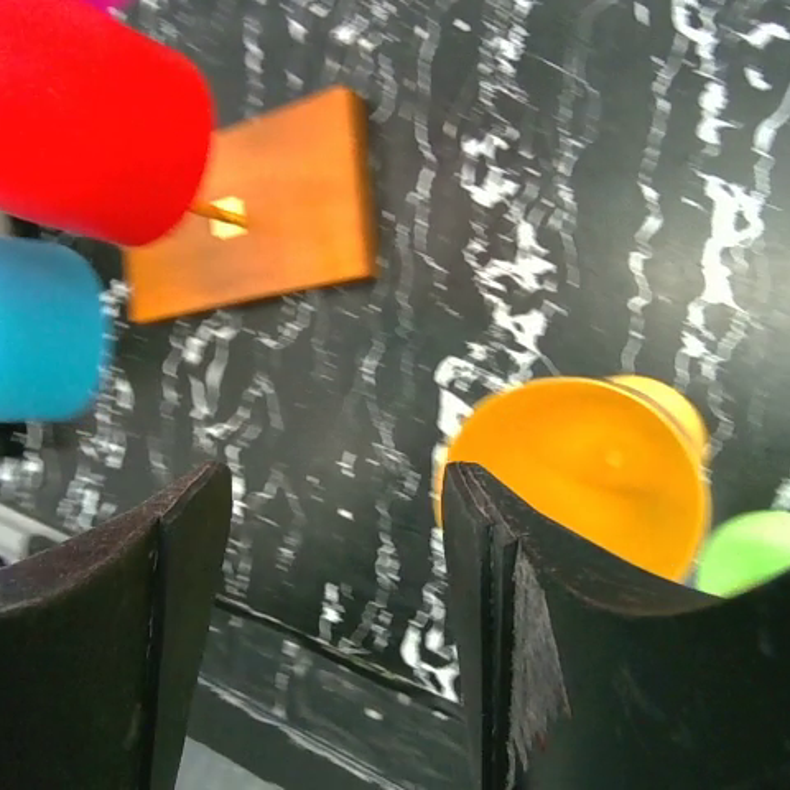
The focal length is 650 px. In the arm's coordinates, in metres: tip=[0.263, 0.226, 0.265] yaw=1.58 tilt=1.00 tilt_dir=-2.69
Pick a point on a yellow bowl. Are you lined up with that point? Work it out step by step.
Yellow bowl: pixel (586, 448)
Going straight down, the gripper lands at: (477, 446)
Gap right in the image ≈ 0.030 m
Gap up in the image ≈ -0.001 m
Image right, in the arm's axes = (cos(yaw), sin(yaw)) = (cos(1.58), sin(1.58)) = (-0.009, 1.000)
Image up, in the arm's axes = (-sin(yaw), cos(yaw)) = (-1.000, -0.009)
Move = gap right · image right + gap up · image up = 0.030 · (-0.009, 1.000) + (-0.001) · (-1.000, -0.009) = (0.001, 0.030) m
Goal = tip + move = (0.263, 0.226) + (0.001, 0.030) = (0.264, 0.256) m
Length of the move = √(0.001² + 0.030²) = 0.030 m
Lined up (within 0.02 m)? 0.030 ≥ 0.02, so no
